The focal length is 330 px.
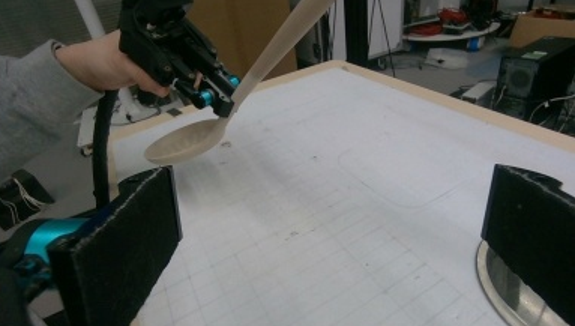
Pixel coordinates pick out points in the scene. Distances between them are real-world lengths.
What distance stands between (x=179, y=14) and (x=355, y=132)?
0.966 ft

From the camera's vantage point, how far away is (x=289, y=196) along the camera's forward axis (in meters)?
0.397

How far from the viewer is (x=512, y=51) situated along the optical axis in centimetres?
153.6

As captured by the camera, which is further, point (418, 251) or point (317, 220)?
point (317, 220)

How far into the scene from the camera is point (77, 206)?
5.649 feet

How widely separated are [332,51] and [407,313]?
174.5 cm

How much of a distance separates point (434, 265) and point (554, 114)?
5.605 feet

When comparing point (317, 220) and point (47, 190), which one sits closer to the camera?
point (317, 220)

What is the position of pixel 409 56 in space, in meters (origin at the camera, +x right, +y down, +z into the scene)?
(1.088, -0.954, 2.888)

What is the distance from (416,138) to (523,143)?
131 mm

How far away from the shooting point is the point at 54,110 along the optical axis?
0.357 meters

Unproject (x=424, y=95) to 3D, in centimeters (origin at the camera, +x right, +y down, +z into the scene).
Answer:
(24.4, -12.1, 57.7)

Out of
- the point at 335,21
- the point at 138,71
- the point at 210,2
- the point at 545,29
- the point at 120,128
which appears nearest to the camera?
the point at 138,71

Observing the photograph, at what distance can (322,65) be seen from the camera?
0.793 metres

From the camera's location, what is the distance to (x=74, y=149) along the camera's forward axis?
2302 mm

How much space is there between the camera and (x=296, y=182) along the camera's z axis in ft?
1.371

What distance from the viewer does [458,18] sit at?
2.798 m
